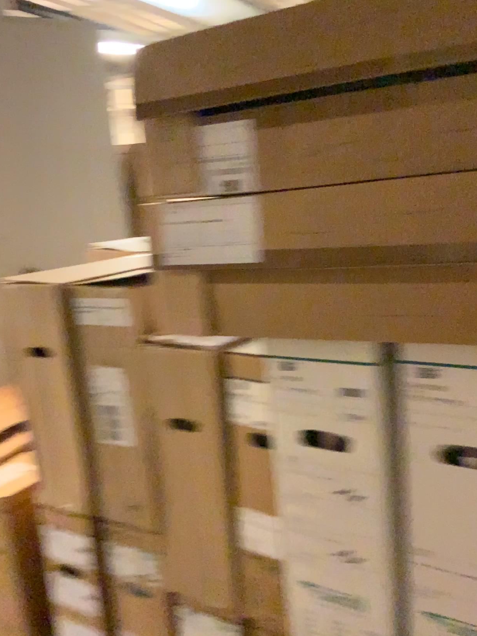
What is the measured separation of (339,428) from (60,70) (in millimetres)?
3247

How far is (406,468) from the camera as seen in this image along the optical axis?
926mm

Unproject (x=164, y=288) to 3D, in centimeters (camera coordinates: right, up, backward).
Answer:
(-15, 6, -127)

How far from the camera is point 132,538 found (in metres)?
1.64

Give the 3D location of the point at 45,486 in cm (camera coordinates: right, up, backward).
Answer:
(-59, -52, -191)

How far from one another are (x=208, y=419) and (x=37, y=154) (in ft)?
8.60

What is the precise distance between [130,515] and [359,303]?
1058mm

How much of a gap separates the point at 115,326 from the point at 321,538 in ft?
2.36

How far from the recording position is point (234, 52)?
0.85m

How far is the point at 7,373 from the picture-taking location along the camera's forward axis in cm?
328

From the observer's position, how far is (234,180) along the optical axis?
907 mm

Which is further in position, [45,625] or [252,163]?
[45,625]

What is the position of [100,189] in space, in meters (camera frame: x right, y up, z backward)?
(-0.81, 0.76, -3.69)

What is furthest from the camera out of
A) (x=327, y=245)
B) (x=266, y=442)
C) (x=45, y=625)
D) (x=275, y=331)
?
(x=45, y=625)

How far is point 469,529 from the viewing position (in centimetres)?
90

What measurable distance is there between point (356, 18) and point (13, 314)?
2.84 m

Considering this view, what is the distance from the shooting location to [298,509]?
3.51 ft

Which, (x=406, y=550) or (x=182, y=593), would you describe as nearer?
(x=406, y=550)

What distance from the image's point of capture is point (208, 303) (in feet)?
3.29

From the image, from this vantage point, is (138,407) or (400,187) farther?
(138,407)

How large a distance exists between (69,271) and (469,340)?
3.79ft

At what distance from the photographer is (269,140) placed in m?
0.87

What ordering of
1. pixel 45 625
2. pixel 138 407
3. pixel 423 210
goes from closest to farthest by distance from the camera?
pixel 423 210 → pixel 138 407 → pixel 45 625
